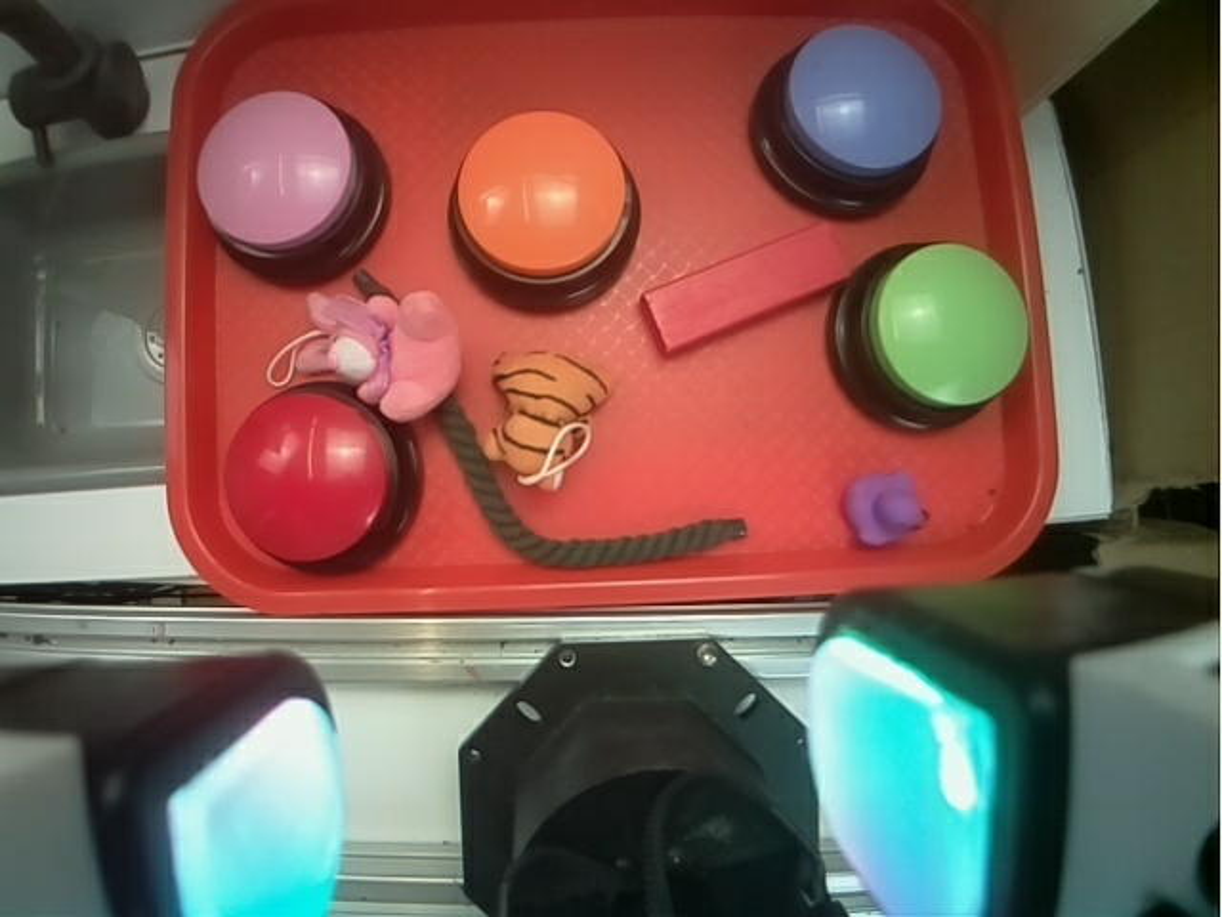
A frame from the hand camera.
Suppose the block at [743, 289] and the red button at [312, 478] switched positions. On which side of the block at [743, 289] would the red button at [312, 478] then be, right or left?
right
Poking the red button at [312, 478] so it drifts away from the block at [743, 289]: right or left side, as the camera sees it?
right
